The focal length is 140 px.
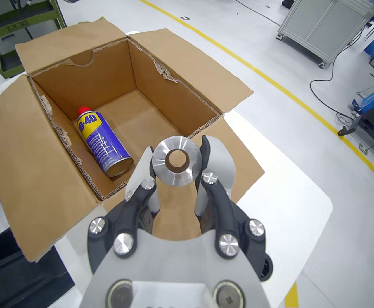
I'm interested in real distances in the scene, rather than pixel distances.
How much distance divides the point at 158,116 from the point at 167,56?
0.530 ft

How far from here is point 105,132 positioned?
1.021 feet

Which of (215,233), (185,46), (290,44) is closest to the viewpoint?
(215,233)

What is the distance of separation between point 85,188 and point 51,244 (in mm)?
77

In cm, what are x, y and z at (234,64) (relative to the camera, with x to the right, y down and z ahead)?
(66.7, -104.4, 166.0)

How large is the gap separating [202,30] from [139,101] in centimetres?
222.4

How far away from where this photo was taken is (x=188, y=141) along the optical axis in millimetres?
111

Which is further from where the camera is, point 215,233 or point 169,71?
point 169,71

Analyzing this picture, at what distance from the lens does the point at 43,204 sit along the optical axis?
0.17 m

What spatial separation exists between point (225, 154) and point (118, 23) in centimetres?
245.9

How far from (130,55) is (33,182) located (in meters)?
0.35

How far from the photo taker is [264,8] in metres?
2.76

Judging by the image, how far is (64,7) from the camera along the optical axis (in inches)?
71.75

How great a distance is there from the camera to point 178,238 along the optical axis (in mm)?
180

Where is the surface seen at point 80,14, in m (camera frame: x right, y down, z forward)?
(-1.375, -1.867, 1.748)

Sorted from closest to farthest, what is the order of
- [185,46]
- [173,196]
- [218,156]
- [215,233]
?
[215,233] → [218,156] → [173,196] → [185,46]

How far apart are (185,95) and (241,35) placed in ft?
8.41

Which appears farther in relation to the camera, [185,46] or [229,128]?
[185,46]

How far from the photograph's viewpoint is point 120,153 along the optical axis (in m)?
0.29

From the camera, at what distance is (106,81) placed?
368 millimetres

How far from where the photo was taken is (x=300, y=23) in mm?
1822

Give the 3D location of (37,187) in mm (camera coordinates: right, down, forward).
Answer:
(-188, 50, 175)
